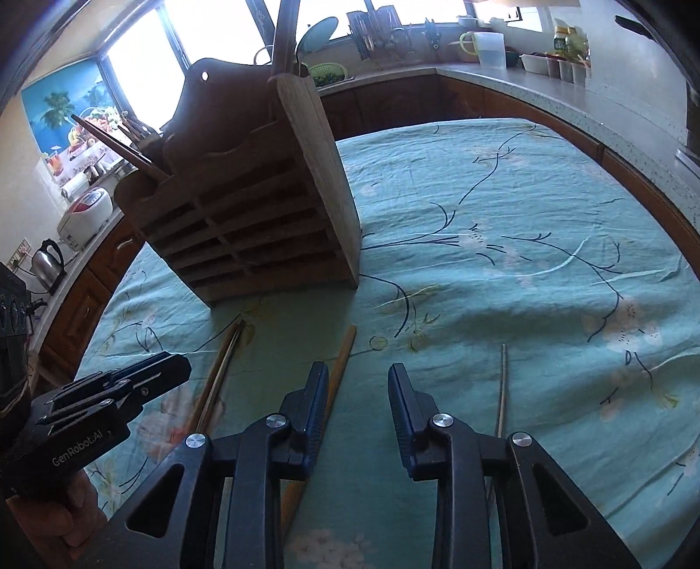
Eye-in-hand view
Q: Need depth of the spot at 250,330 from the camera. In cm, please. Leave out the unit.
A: 17.3
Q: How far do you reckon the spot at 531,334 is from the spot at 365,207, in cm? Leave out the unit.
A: 16.9
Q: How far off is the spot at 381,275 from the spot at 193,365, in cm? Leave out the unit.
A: 15.0
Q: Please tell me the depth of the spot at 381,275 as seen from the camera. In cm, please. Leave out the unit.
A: 17.0
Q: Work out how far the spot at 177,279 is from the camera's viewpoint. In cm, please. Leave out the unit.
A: 25.3
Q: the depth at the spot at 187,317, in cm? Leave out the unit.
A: 20.4
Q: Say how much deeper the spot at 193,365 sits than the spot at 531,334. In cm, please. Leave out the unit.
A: 5.3
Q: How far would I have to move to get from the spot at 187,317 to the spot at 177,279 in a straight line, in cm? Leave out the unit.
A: 8.0
